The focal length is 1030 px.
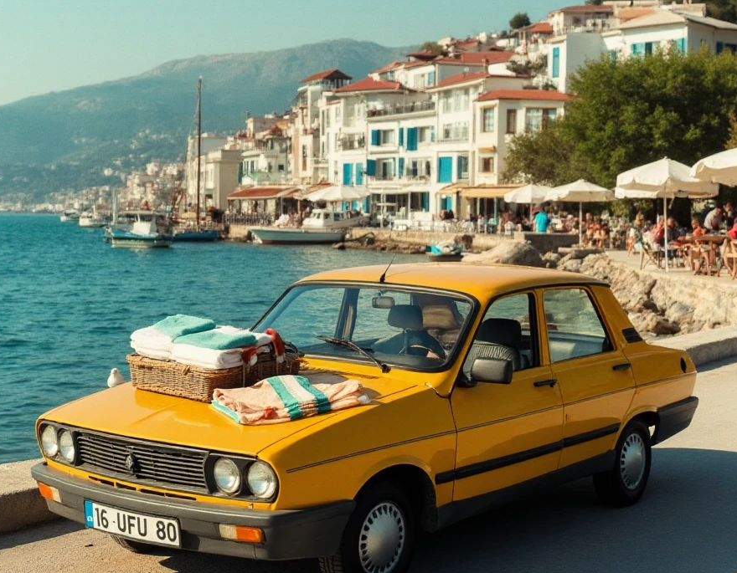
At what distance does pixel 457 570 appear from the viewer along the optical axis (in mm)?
5504

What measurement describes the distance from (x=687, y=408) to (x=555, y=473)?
5.77 feet

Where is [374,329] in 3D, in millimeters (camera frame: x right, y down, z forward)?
(36, 253, 6107)

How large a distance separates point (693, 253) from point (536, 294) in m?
22.6

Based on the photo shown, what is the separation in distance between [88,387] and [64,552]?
56.2 ft

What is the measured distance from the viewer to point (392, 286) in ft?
20.0

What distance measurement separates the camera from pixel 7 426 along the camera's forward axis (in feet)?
60.4

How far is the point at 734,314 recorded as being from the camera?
21748 mm

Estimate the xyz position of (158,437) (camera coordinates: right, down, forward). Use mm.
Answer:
(-968, 695, 4720)

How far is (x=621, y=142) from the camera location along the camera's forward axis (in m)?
47.8

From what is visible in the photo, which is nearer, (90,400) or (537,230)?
(90,400)

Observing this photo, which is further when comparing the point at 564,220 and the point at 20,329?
the point at 564,220

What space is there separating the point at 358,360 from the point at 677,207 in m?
44.3

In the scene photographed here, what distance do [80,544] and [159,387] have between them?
3.60 ft

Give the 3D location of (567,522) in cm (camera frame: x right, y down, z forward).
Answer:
(124, 148, 651)

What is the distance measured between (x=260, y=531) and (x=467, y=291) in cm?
200

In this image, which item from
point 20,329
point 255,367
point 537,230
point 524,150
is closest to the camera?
point 255,367

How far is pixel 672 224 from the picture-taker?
35405 mm

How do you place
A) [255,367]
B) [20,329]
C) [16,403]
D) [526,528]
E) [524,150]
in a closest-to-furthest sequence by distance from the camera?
[255,367]
[526,528]
[16,403]
[20,329]
[524,150]

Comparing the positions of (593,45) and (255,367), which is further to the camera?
(593,45)

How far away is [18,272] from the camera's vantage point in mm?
67444

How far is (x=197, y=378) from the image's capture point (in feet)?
17.1

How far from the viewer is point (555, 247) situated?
49.7m
